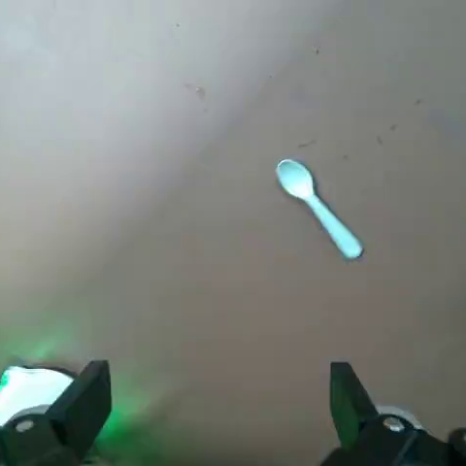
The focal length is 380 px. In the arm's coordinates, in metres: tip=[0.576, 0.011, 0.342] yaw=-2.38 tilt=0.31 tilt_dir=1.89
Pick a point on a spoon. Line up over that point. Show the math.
Spoon: at (295, 179)
Going straight down, the gripper lands at: (274, 174)
Offset right in the picture ≈ 0.026 m
Offset up in the picture ≈ -0.004 m
Picture right, in the arm's axes = (cos(yaw), sin(yaw)) = (cos(-2.38), sin(-2.38)) = (-0.724, -0.690)
Picture up, in the arm's axes = (-sin(yaw), cos(yaw)) = (0.690, -0.724)
Move = offset right × picture right + offset up × picture up = 0.026 × (-0.724, -0.690) + (-0.004) × (0.690, -0.724) = (-0.022, -0.015) m
Goal = tip + move = (0.576, 0.011) + (-0.022, -0.015) = (0.554, -0.004) m
Length of the move = √((-0.022)² + (-0.015)²) = 0.027 m
Lined up to begin with (within 0.02 m)? 0.027 ≥ 0.02, so no
